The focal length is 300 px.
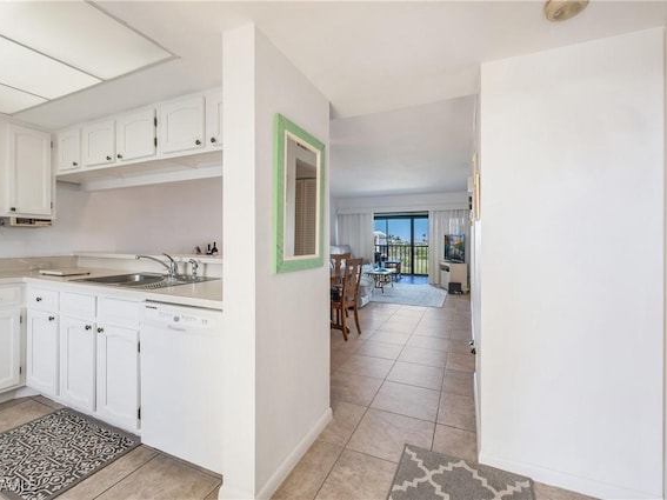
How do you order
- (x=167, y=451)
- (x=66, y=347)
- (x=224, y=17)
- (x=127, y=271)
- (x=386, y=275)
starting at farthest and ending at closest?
(x=386, y=275) → (x=127, y=271) → (x=66, y=347) → (x=167, y=451) → (x=224, y=17)

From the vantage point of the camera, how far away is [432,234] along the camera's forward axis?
8074 mm

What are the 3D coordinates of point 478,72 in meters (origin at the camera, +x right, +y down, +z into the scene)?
(0.82, -1.00, 1.68)

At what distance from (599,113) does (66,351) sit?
3.48 meters

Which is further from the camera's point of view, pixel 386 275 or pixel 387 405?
pixel 386 275

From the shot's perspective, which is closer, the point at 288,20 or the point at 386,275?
the point at 288,20

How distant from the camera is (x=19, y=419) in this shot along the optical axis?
6.74ft

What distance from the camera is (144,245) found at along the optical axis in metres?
3.50

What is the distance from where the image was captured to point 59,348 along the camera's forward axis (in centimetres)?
212

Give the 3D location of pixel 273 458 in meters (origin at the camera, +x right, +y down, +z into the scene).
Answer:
(-0.30, 1.04, 1.48)

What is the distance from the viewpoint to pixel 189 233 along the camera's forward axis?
4056 millimetres

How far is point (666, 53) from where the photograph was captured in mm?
1328

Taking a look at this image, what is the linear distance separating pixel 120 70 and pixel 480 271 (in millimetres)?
2384

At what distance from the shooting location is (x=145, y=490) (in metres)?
1.47

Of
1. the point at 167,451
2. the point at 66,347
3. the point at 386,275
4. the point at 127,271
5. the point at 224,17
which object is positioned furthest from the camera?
the point at 386,275

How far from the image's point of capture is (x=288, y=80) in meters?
1.58

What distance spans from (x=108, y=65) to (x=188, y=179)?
86cm

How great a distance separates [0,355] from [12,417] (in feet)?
1.48

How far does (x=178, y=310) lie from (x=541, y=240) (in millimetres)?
1914

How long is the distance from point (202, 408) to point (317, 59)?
1.89 m

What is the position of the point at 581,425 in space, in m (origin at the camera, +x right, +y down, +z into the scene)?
(1.23, 0.87, 1.48)

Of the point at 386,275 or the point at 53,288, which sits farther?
the point at 386,275

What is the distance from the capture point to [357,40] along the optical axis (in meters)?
1.41
